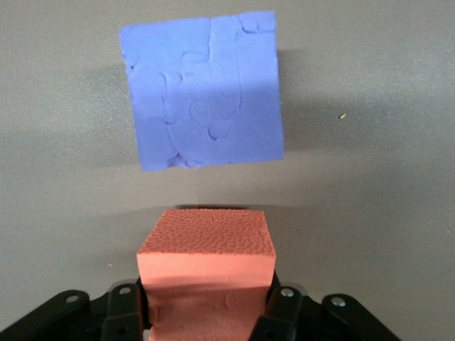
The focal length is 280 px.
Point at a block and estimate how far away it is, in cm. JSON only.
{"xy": [206, 261], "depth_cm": 11.7}
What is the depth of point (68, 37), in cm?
15.8
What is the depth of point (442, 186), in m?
0.178
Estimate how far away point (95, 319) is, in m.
0.104
